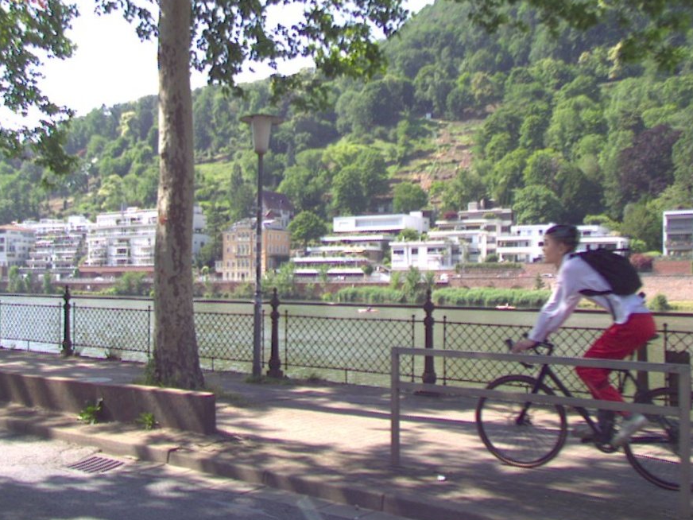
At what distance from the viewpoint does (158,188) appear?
946 cm

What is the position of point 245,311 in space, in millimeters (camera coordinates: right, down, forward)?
(-1532, 751, 11834)

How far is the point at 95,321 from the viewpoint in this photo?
545 inches

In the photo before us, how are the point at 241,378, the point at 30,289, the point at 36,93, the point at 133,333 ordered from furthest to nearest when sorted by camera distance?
the point at 36,93 > the point at 30,289 > the point at 133,333 > the point at 241,378

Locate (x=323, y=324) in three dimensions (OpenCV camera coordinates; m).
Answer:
(-0.35, 0.88, 11.11)

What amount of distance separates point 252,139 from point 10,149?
471 inches

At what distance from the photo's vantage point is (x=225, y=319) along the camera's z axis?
12.1 m

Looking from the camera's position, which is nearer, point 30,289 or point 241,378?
point 241,378

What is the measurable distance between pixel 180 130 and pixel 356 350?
12.0 ft

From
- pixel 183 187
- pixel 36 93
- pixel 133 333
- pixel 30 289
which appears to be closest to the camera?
pixel 183 187

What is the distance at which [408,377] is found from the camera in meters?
10.5

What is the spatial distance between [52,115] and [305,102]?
904cm

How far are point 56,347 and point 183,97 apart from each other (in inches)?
277

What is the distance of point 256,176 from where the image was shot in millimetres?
11121

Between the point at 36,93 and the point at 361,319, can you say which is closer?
the point at 361,319

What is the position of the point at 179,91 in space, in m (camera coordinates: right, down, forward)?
(-2.02, -1.99, 9.42)

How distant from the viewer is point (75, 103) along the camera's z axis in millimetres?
20013

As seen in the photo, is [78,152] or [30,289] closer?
[30,289]

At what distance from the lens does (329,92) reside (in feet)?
46.4

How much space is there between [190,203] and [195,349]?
1.73 m

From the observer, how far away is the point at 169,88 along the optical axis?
942 centimetres

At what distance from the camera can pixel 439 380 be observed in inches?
397

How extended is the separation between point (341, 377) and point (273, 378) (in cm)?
91
